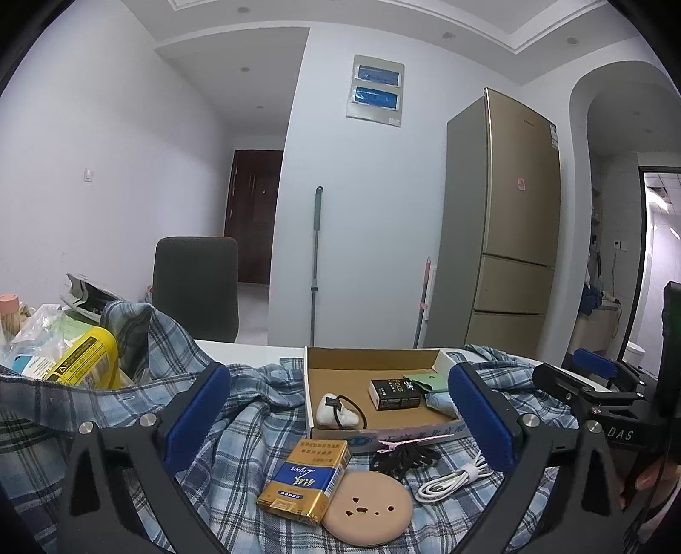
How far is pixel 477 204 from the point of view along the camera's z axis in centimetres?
103.9

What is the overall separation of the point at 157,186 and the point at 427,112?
7.440ft

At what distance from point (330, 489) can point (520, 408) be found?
0.340 m

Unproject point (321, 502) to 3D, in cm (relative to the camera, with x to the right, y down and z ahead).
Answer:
(-1.3, 16.0, 14.6)

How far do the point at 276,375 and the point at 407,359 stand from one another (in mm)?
220

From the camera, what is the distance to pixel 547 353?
4.056ft

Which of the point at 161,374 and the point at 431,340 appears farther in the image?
the point at 431,340

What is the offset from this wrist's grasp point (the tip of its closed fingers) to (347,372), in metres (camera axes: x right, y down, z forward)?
(0.012, 0.102, 0.278)

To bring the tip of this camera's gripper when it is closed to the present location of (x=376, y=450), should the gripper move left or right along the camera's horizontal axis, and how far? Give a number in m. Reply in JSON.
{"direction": "right", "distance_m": 0.040}

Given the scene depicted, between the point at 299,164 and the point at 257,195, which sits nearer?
the point at 299,164

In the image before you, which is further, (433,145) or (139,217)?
(139,217)

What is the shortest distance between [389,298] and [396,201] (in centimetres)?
56.1

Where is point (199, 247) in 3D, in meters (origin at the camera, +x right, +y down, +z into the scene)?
(-0.530, -0.150, 0.878)

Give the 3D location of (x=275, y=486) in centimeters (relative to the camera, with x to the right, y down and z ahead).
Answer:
(-5.4, 16.6, 16.8)

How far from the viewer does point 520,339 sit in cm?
108.9

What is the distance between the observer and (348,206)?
138.6 centimetres

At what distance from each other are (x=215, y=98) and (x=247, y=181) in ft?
5.168

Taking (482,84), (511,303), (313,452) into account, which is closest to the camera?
(313,452)

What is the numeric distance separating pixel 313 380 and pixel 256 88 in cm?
295.0

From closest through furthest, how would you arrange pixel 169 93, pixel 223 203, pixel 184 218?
pixel 169 93, pixel 184 218, pixel 223 203

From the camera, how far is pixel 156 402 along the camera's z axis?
180 millimetres

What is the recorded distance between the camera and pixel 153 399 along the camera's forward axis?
18.0 centimetres

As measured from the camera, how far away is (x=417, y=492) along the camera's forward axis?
18.1 centimetres

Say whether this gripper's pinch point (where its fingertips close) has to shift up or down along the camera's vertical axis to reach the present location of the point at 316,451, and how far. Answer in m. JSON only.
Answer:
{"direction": "down", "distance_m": 0.114}

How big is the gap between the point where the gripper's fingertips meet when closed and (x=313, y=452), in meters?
0.140

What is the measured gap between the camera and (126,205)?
143.0 cm

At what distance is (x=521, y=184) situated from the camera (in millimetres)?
920
